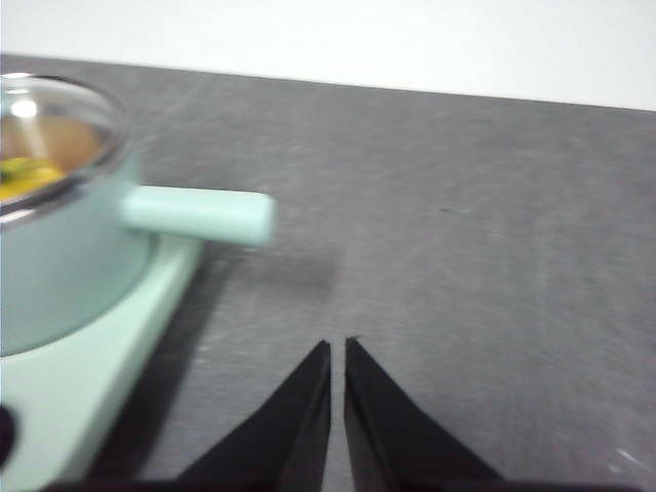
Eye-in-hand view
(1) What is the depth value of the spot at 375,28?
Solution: 63.5 cm from the camera.
